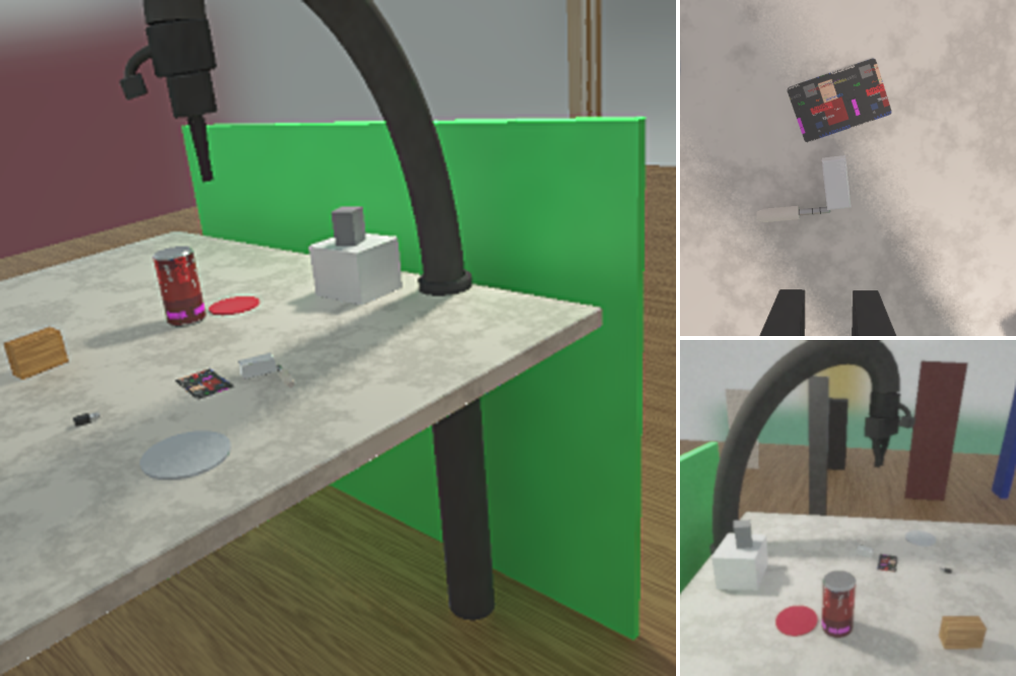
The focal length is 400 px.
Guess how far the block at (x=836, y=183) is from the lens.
About 14.2 inches

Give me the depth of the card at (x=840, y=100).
About 14.4 inches

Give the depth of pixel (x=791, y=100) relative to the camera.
About 14.4 inches

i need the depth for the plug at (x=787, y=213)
About 14.6 inches

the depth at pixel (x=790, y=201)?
About 15.1 inches

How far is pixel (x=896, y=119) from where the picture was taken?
About 14.7 inches

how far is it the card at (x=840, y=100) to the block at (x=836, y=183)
About 3.0 inches

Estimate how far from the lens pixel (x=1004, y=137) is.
About 15.0 inches

